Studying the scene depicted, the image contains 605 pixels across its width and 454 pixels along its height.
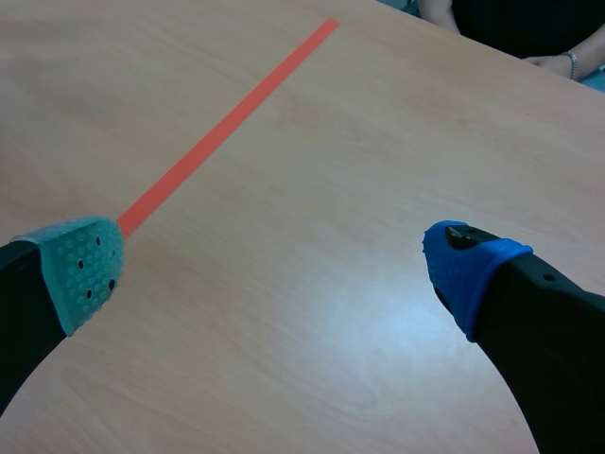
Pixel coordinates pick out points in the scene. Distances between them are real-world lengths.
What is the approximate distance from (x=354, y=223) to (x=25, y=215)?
294 mm

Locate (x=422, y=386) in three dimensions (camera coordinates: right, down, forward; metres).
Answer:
(0.088, 0.125, 0.284)

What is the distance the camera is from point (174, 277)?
306 mm

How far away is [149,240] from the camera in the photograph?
1.051 feet

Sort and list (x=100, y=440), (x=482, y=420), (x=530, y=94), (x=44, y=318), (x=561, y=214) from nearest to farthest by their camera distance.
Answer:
(x=44, y=318) < (x=100, y=440) < (x=482, y=420) < (x=561, y=214) < (x=530, y=94)

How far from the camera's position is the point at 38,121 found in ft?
1.23

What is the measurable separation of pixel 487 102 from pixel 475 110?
0.089 feet

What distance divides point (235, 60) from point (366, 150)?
0.20 meters

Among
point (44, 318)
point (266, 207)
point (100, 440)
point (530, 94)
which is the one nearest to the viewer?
point (44, 318)

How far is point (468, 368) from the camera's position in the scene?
29.5cm

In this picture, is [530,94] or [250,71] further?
[530,94]

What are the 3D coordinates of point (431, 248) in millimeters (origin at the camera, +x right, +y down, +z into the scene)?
(35, 7, 104)

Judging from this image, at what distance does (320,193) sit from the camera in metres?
0.37

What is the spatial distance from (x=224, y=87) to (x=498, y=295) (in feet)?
1.37

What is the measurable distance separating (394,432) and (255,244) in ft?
0.60

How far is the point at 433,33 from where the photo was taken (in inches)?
21.41

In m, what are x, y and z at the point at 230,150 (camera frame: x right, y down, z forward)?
(-0.081, -0.077, 0.383)

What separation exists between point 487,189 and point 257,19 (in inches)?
14.93

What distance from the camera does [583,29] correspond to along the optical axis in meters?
0.67

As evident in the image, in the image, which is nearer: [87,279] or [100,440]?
[87,279]

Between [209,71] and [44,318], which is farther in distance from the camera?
[209,71]

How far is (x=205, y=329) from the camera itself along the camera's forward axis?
288 millimetres

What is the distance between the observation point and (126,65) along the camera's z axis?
1.416 feet
